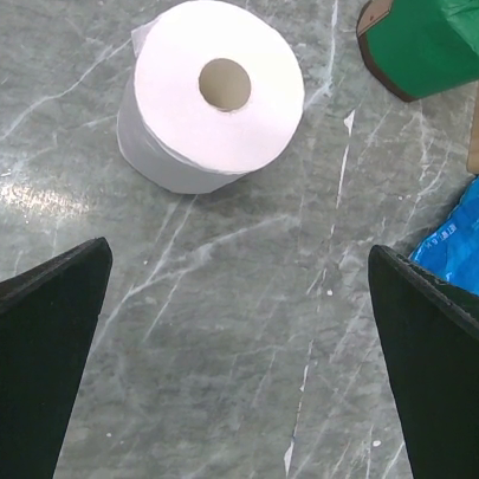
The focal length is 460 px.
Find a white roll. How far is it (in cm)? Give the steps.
Location: (213, 101)
Edge pixels: (127, 84), (301, 115)
Size in pixels = sqrt((301 - 127)^2 + (115 - 84)^2) = 177 px
Real size: about 11.2 cm
Depth = focal length * real size / size in pixels = 460 * 11.2 / 177 = 29.1 cm
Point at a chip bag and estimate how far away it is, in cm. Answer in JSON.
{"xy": [476, 251], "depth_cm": 42.5}
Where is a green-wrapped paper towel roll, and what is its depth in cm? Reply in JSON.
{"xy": [450, 24], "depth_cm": 36.1}
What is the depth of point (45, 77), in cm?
34.5
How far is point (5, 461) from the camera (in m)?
0.090
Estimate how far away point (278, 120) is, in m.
0.300
